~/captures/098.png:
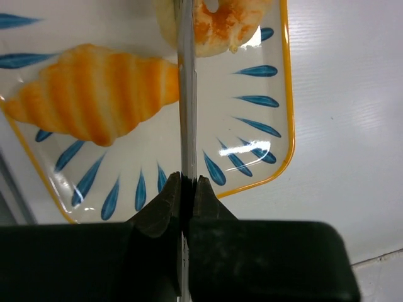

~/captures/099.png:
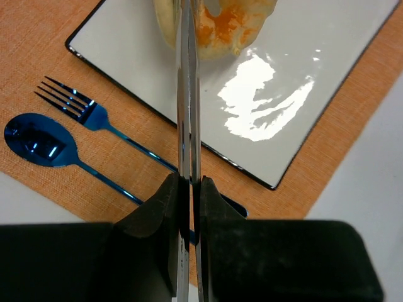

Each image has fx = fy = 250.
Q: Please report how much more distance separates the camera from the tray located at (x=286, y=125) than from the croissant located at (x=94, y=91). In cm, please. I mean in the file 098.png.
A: It's 10.4 cm farther away.
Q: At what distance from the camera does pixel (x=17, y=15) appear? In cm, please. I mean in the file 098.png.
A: Looks like 19.3 cm.
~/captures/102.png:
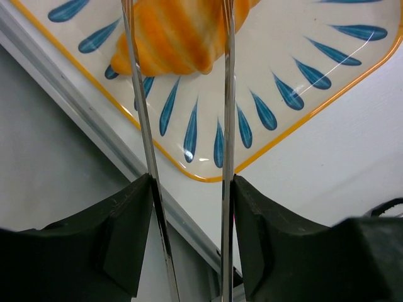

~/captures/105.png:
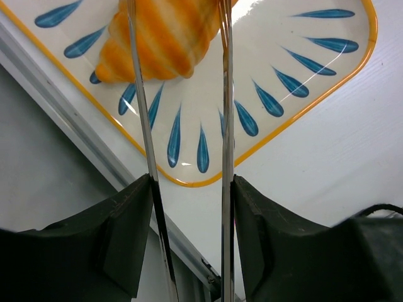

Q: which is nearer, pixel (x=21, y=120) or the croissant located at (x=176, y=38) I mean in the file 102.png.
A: Pretty sure it's the croissant located at (x=176, y=38).
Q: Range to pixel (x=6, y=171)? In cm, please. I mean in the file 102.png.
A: Its depth is about 20.8 cm.
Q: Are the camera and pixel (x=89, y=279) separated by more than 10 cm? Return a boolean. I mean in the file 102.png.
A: false
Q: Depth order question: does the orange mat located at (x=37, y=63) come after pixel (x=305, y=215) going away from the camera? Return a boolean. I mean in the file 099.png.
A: false
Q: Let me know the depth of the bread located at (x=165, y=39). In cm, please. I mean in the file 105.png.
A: Estimated at 17.1 cm.
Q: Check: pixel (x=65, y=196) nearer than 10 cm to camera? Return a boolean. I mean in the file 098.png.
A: false
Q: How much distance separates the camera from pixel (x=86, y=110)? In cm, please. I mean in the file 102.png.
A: Somewhere near 25.1 cm.
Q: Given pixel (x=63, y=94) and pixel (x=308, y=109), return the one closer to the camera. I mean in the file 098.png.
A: Pixel (x=63, y=94) is in front.
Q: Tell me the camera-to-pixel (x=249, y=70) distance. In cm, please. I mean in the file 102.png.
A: Around 24.2 cm.
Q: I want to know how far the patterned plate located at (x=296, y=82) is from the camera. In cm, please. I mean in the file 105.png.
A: Around 26.3 cm.
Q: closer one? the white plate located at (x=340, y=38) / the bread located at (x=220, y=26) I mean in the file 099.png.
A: The bread is closer to the camera.
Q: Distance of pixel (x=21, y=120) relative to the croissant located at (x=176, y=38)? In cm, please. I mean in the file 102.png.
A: ~17.8 cm
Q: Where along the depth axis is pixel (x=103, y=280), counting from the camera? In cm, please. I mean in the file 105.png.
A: It's 7.6 cm away.
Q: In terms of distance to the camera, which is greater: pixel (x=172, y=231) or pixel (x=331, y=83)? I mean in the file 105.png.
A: Pixel (x=172, y=231) is further away.
